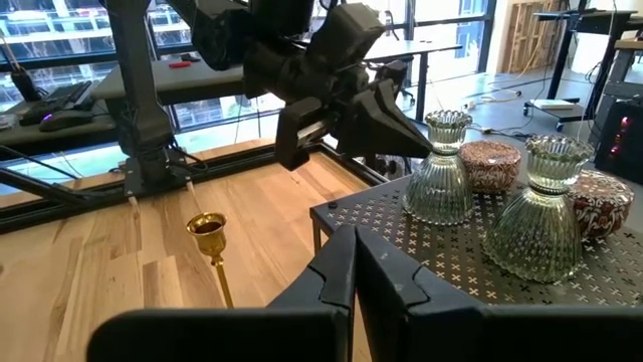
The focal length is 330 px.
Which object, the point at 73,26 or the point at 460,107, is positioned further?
the point at 460,107

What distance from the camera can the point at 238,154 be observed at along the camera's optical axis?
0.775 m

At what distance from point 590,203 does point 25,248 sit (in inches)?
29.26

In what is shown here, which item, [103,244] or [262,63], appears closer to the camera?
[262,63]

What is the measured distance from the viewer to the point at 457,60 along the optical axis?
16.326 ft

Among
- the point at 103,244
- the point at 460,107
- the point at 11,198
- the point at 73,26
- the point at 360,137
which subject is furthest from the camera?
the point at 460,107

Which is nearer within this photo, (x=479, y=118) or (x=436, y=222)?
(x=436, y=222)

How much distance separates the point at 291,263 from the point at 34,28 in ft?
12.650

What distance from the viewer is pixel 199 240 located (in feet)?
0.886

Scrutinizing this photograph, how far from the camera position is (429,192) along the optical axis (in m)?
0.299

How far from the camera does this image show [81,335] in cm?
36.8

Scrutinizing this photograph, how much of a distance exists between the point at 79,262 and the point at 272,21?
0.456 meters

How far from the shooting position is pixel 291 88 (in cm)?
29.8

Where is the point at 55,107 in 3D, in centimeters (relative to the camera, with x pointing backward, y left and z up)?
(-93.6, 79.2, 21.6)

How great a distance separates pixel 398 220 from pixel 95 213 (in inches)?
22.81

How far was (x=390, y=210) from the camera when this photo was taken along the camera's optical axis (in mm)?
318

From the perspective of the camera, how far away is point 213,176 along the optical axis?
27.73 inches

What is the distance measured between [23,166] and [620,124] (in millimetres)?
3196

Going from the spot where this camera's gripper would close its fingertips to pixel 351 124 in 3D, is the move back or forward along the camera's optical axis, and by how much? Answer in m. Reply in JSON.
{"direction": "forward", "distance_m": 0.165}

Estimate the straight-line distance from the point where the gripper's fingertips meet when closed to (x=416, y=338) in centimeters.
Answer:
5.5

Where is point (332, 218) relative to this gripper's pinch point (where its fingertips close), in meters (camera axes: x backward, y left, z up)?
(-0.202, 0.007, -0.017)

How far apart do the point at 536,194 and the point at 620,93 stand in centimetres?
298.7

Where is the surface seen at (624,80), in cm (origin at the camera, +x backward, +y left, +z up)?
(-246.5, -226.3, 76.7)

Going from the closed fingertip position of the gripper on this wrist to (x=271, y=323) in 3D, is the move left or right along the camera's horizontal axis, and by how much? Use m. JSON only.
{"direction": "left", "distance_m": 0.016}

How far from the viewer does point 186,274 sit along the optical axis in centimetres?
44.8

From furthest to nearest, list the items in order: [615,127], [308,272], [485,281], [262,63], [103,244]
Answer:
[615,127] > [103,244] > [262,63] > [485,281] > [308,272]

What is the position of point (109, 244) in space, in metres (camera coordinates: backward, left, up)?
(-0.515, 0.350, -0.101)
